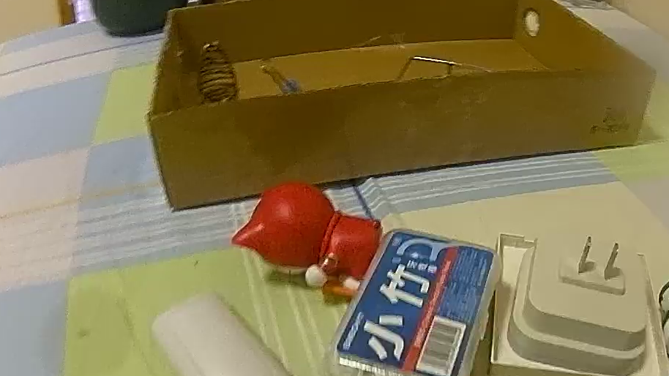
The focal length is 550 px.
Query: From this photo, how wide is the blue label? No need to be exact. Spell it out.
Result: five centimetres
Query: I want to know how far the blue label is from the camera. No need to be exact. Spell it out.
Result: twenty-two centimetres
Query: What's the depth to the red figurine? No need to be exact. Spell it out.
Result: twenty-five centimetres
